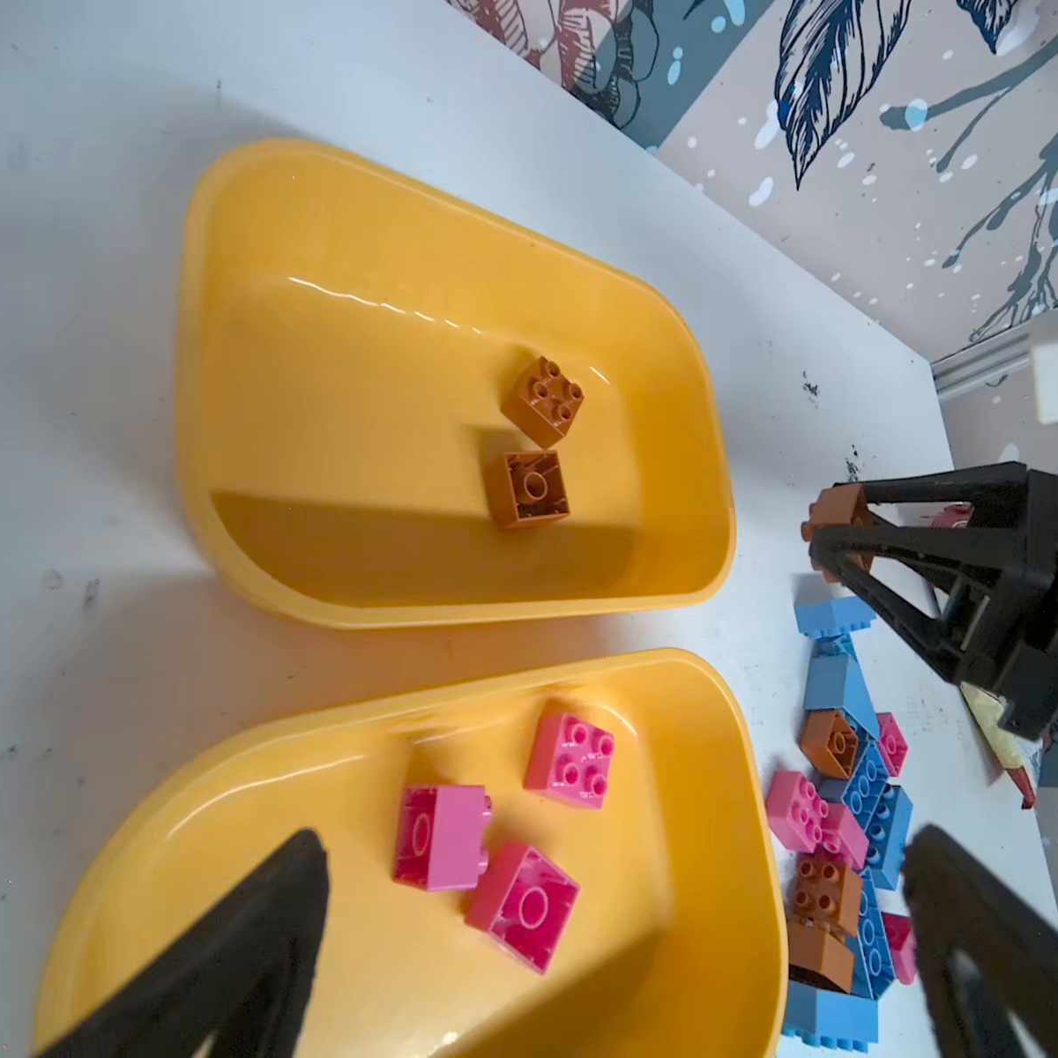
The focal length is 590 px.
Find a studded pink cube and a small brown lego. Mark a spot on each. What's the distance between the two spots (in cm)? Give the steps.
Studded pink cube: pixel (567, 773), depth ≈ 26.2 cm
Small brown lego: pixel (543, 402), depth ≈ 30.5 cm
Difference in the image plane ≈ 16.2 cm
Depth difference = 30.5 - 26.2 = 4.3 cm
Straight-line distance = √(difference in the image plane² + depth difference²) = √(16.2² + 4.3²) = 16.8 cm
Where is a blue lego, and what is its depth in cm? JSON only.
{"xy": [831, 1019], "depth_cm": 31.6}
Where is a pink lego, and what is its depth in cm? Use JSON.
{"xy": [525, 894], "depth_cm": 23.2}
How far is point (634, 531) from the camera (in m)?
0.352
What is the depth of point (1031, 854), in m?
0.618
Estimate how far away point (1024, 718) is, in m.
0.223
